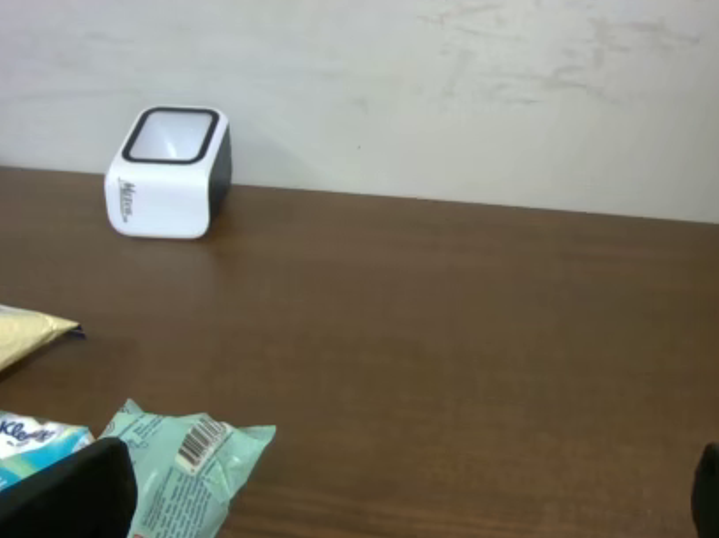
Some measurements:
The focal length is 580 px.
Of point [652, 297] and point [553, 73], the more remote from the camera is point [553, 73].
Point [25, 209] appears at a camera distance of 0.591m.
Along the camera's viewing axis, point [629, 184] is 0.591m out.
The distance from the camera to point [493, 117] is 0.578m.
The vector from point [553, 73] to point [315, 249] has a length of 0.290m.
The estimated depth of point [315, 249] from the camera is 0.530m.
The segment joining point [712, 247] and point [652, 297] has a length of 0.144m.
